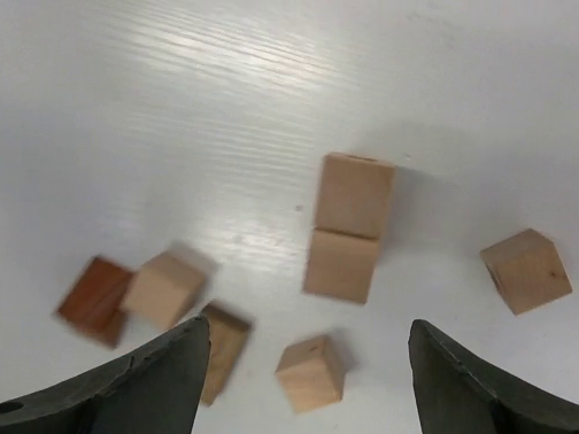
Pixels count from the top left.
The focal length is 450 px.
Prompt: Scanning the photo from top to bottom, do you reach the turned block at column 525, row 264 after the tan block at column 356, row 184? Answer in JSON.
Response: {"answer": "yes"}

Prompt: A speaker who always confuses left and right asks for 'the left one' of the tan cube at column 166, row 287 and the turned block at column 525, row 264 in this picture. Which do they actually want, the turned block at column 525, row 264 or the tan cube at column 166, row 287? Answer in JSON.
Response: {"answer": "the turned block"}

Prompt: If a plate must go to the left of both the tan block at column 356, row 184 and the tan cube at column 166, row 287 in the image, which one must it go beside, the tan block at column 356, row 184 or the tan cube at column 166, row 287? Answer in JSON.
Response: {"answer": "the tan cube"}

Prompt: If a curtain were drawn across the photo starting from the right edge, would the turned block at column 525, row 264 be hidden before the centre is? Answer in JSON.
Response: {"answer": "yes"}

